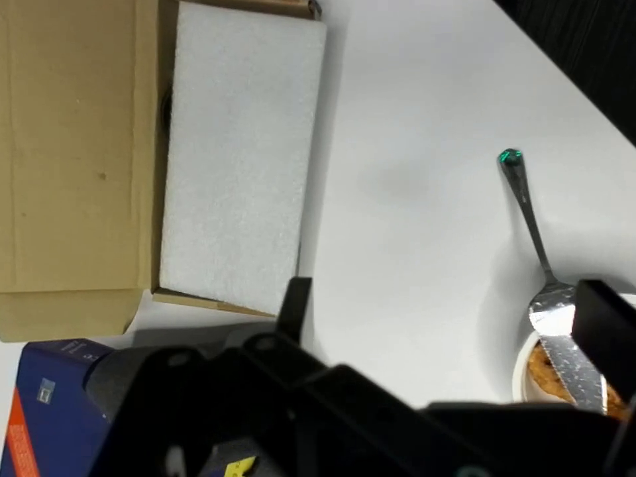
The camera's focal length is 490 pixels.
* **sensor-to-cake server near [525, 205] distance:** 40.4 cm
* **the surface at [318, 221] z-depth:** 44.8 cm
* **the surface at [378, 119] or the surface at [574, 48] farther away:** the surface at [574, 48]
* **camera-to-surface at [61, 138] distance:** 39.1 cm
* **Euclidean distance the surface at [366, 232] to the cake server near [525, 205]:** 14.0 cm
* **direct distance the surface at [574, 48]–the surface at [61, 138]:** 109.6 cm
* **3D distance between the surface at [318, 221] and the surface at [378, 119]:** 10.6 cm
